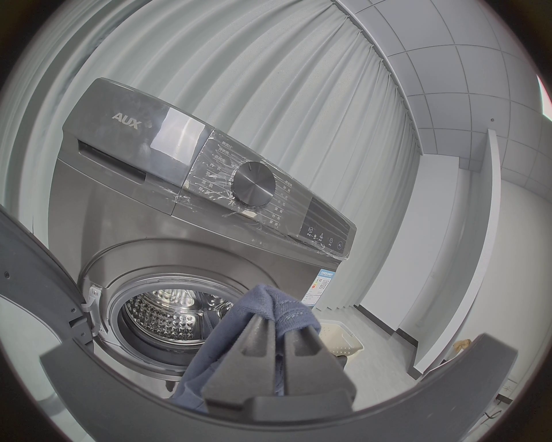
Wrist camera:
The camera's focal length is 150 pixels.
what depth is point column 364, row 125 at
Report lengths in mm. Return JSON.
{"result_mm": 1004}
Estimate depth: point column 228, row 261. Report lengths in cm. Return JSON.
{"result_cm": 22.6}
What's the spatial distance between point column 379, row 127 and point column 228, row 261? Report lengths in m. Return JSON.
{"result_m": 1.679}
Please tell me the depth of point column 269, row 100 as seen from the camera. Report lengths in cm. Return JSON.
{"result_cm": 65.7}
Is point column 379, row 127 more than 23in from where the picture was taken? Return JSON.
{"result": true}
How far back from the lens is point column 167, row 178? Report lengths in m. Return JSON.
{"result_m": 0.144}
